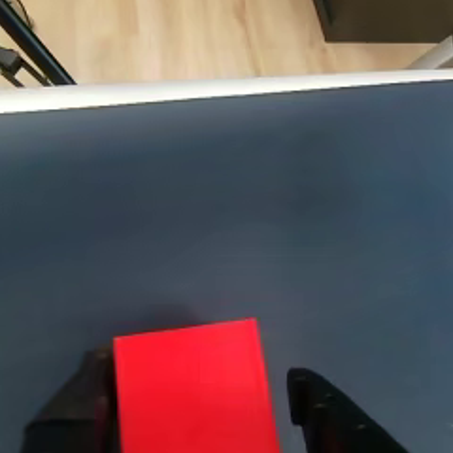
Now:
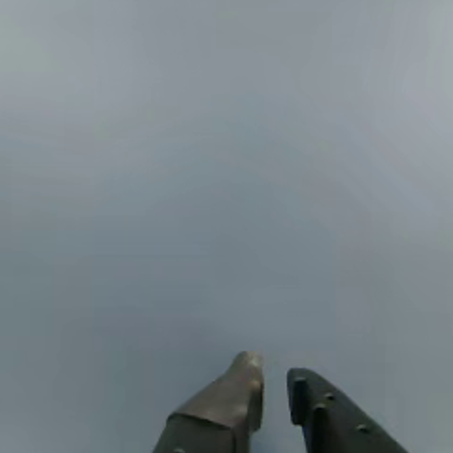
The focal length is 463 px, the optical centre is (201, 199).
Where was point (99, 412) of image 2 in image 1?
out of view
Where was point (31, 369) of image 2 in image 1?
out of view
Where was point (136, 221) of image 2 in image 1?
out of view
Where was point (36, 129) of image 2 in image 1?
out of view
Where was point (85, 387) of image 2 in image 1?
out of view
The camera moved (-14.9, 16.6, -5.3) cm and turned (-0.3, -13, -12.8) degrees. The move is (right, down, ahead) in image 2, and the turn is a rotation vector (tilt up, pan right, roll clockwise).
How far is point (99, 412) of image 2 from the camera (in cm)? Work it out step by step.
Same point in image 1: out of view, so can't triangulate
Estimated depth ~ 13.7 cm
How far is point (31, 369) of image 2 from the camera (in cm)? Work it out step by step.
Same point in image 1: out of view, so can't triangulate
Estimated depth ~ 14.1 cm
